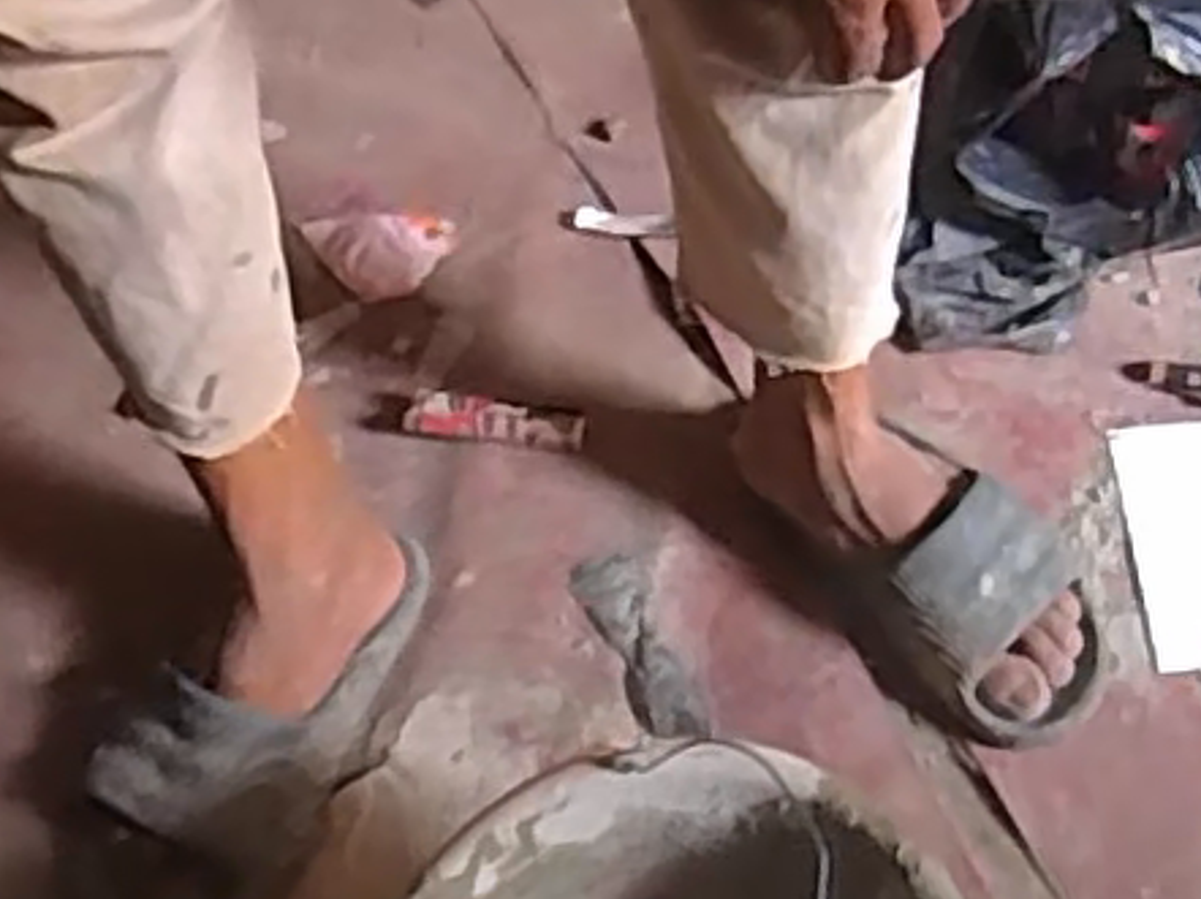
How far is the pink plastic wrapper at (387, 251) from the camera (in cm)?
110.8
